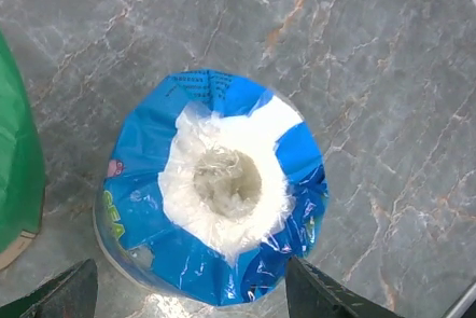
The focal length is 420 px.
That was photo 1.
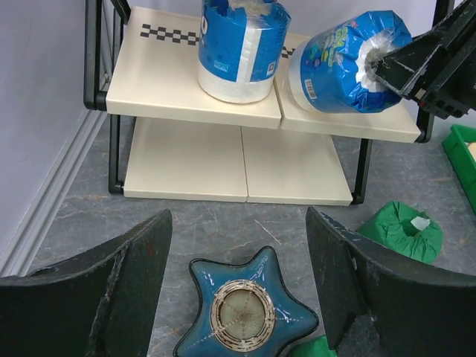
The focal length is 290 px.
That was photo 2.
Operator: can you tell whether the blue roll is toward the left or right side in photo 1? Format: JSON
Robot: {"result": "left"}
